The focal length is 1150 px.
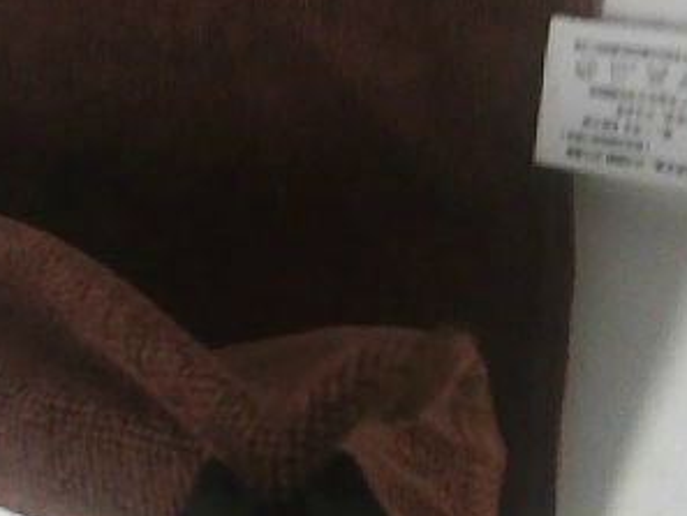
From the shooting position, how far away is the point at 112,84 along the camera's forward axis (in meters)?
0.246

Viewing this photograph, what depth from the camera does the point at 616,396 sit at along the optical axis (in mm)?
219

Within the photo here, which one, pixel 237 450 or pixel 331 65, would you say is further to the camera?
pixel 331 65

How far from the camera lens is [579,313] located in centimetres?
21.9

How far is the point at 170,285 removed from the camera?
0.814 ft

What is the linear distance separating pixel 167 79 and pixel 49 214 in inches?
1.72

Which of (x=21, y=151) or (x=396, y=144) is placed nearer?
(x=396, y=144)

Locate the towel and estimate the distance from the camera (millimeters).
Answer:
[84,33], 247 millimeters

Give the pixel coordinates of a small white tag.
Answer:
[639,98]

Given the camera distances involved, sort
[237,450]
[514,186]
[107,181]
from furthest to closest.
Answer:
[107,181], [514,186], [237,450]

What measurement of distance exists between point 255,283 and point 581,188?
6.9cm

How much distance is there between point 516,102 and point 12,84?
114 millimetres

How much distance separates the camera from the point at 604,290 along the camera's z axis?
0.710 ft

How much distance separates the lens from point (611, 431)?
0.221 m

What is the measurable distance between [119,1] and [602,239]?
0.364 ft

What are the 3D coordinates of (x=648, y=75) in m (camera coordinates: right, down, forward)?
(0.053, -0.032, 0.207)

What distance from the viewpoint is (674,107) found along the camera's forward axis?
20.6cm

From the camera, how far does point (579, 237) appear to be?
8.53 inches

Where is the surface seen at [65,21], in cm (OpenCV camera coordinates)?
(-6.0, -5.1, 24.8)
